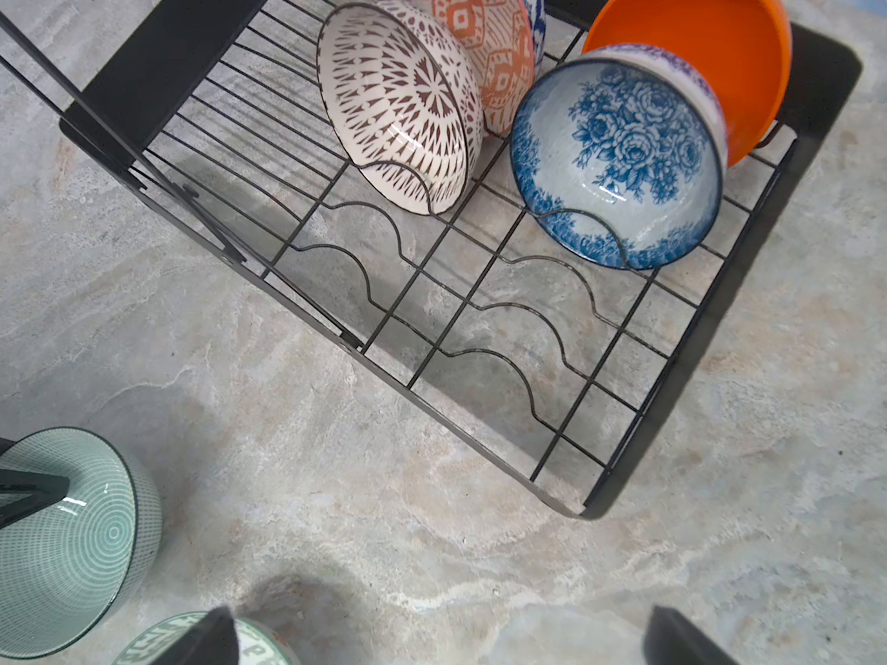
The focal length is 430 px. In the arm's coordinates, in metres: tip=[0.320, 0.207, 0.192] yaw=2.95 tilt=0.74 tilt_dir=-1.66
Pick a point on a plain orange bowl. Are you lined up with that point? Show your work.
Plain orange bowl: at (721, 57)
Where the gripper would land if lowered vertically: (466, 554)
Offset right in the picture ≈ 0.147 m
Offset up in the picture ≈ 0.246 m
Picture right, in the arm's axes = (cos(yaw), sin(yaw)) = (cos(2.95), sin(2.95)) = (-0.982, 0.190)
Picture up, in the arm's axes = (-sin(yaw), cos(yaw)) = (-0.190, -0.982)
Move = offset right * picture right + offset up * picture up = 0.147 * (-0.982, 0.190) + 0.246 * (-0.190, -0.982) = (-0.191, -0.214) m
Target = tip + move = (0.320, 0.207) + (-0.191, -0.214) = (0.129, -0.007) m
Length of the move = sqrt((-0.191)^2 + (-0.214)^2) = 0.287 m
Lined up (within 0.02 m)? 0.287 >= 0.02, so no
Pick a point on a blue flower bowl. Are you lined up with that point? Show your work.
Blue flower bowl: at (619, 157)
Where the gripper would land if lowered vertically: (466, 554)
Offset right in the picture ≈ 0.101 m
Offset up in the picture ≈ 0.223 m
Picture right, in the arm's axes = (cos(yaw), sin(yaw)) = (cos(2.95), sin(2.95)) = (-0.982, 0.190)
Picture up, in the arm's axes = (-sin(yaw), cos(yaw)) = (-0.190, -0.982)
Move = offset right * picture right + offset up * picture up = 0.101 * (-0.982, 0.190) + 0.223 * (-0.190, -0.982) = (-0.142, -0.200) m
Target = tip + move = (0.320, 0.207) + (-0.142, -0.200) = (0.178, 0.007) m
Length of the move = sqrt((-0.142)^2 + (-0.200)^2) = 0.245 m
Lined up (within 0.02 m)? 0.245 >= 0.02, so no
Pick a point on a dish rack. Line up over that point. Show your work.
Dish rack: at (151, 70)
Where the gripper would land if lowered vertically: (466, 554)
Offset right in the picture ≈ -0.219 m
Offset up in the picture ≈ 0.313 m
Picture right, in the arm's axes = (cos(yaw), sin(yaw)) = (cos(2.95), sin(2.95)) = (-0.982, 0.190)
Picture up, in the arm's axes = (-sin(yaw), cos(yaw)) = (-0.190, -0.982)
Move = offset right * picture right + offset up * picture up = -0.219 * (-0.982, 0.190) + 0.313 * (-0.190, -0.982) = (0.156, -0.349) m
Target = tip + move = (0.320, 0.207) + (0.156, -0.349) = (0.476, -0.142) m
Length of the move = sqrt(0.156^2 + (-0.349)^2) = 0.382 m
Lined up already (within 0.02 m)? 0.382 >= 0.02, so no
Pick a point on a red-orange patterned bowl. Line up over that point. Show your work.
Red-orange patterned bowl: at (500, 57)
Where the gripper would land if lowered vertically: (466, 554)
Offset right in the picture ≈ 0.032 m
Offset up in the picture ≈ 0.310 m
Picture right, in the arm's axes = (cos(yaw), sin(yaw)) = (cos(2.95), sin(2.95)) = (-0.982, 0.190)
Picture up, in the arm's axes = (-sin(yaw), cos(yaw)) = (-0.190, -0.982)
Move = offset right * picture right + offset up * picture up = 0.032 * (-0.982, 0.190) + 0.310 * (-0.190, -0.982) = (-0.090, -0.298) m
Target = tip + move = (0.320, 0.207) + (-0.090, -0.298) = (0.230, -0.091) m
Length of the move = sqrt((-0.090)^2 + (-0.298)^2) = 0.311 m
Lined up already (within 0.02 m)? 0.311 >= 0.02, so no
